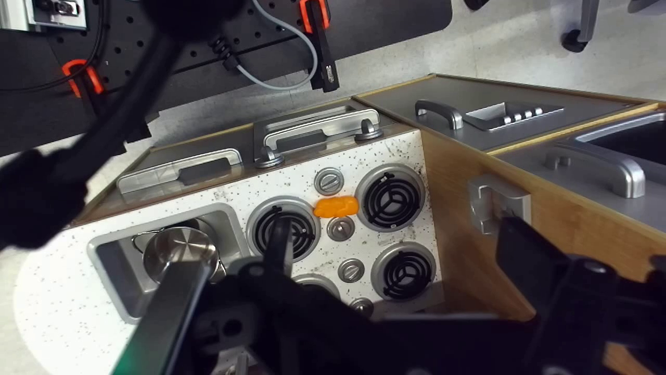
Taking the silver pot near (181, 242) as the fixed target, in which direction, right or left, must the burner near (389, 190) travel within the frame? left
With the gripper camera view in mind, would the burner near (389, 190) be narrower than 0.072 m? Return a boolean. False
